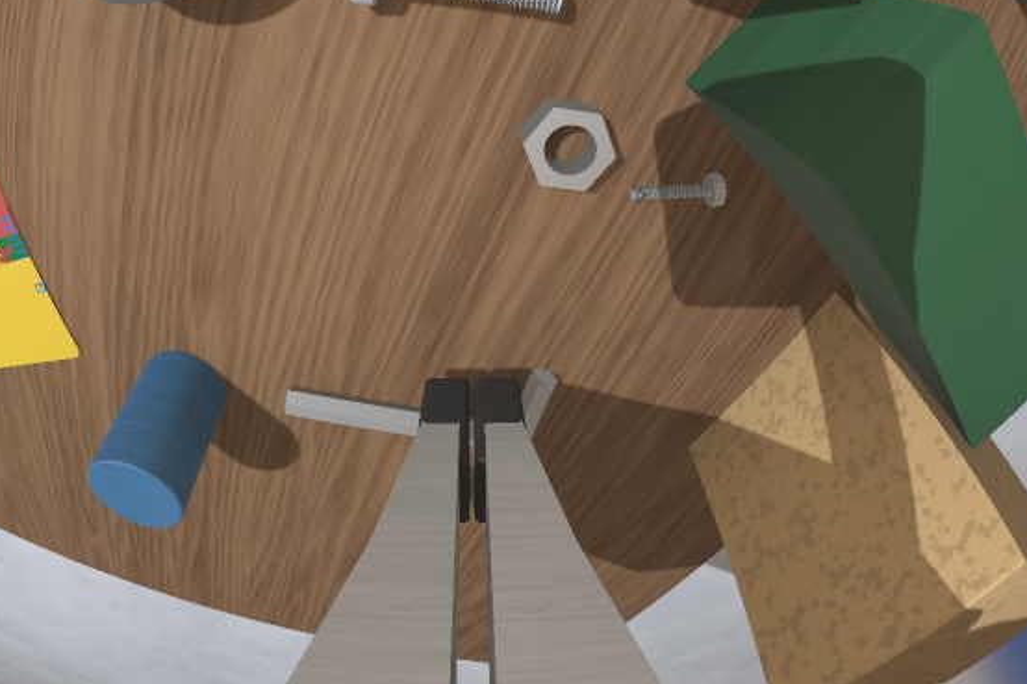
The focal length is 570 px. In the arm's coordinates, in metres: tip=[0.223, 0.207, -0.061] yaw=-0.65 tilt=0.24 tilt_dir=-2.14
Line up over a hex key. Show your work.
Hex key: pixel (403, 414)
Spot straight below the gripper: (470, 378)
Error right in the image ~ -0.018 m
Error up in the image ~ -0.008 m
Image right, in the arm's axes = (cos(yaw), sin(yaw)) = (cos(-0.65), sin(-0.65)) = (0.796, -0.605)
Image up, in the arm's axes = (-sin(yaw), cos(yaw)) = (0.605, 0.796)
Move = error right * image right + error up * image up = -0.018 * (0.796, -0.605) + (-0.008) * (0.605, 0.796) = (-0.019, 0.005) m
New position = tip + move = (0.223, 0.207) + (-0.019, 0.005) = (0.204, 0.212) m
Distance to move = sqrt((-0.019)**2 + 0.005**2) = 0.01965 m
Lined up to begin with (within 0.02 m)? 0.01965 < 0.02, so yes
